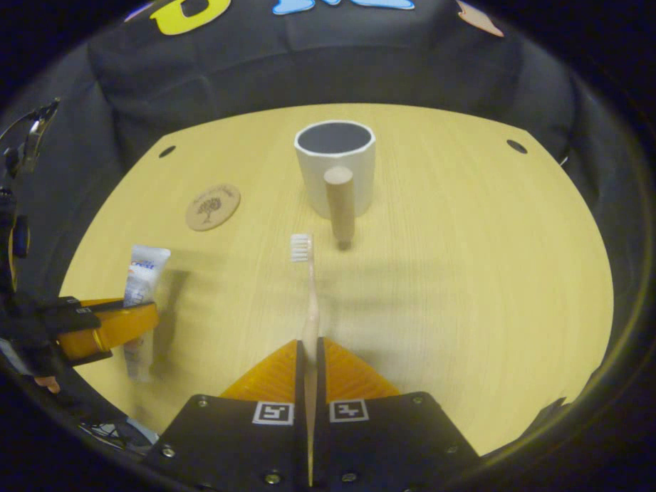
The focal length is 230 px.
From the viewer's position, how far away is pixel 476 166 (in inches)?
11.47

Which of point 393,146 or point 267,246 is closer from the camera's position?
point 267,246

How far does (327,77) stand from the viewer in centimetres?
44.9

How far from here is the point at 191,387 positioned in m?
0.160

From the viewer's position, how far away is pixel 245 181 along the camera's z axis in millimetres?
320

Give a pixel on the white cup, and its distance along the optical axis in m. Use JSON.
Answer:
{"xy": [336, 158], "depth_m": 0.180}

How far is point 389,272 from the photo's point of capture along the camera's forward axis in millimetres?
217

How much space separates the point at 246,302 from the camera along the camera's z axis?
21.4cm

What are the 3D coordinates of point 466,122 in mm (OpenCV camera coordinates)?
(331, -323, 380)

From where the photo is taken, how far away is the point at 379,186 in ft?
0.927

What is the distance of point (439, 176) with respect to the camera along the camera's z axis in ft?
0.930

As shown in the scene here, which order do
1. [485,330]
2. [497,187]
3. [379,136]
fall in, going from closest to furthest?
[485,330] → [497,187] → [379,136]

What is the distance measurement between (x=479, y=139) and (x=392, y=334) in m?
0.446

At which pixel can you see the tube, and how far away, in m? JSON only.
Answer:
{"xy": [144, 278], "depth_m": 0.161}

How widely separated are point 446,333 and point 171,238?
1.199ft

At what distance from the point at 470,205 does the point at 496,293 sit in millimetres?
132

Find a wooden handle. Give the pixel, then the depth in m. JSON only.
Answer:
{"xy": [340, 203], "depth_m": 0.175}

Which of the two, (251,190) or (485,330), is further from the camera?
(251,190)

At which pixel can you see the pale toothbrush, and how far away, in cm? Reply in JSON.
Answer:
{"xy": [313, 321], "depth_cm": 15.1}

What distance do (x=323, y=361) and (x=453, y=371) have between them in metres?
0.137

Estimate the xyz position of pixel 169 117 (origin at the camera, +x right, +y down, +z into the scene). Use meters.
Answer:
(-0.582, -0.560, 0.572)
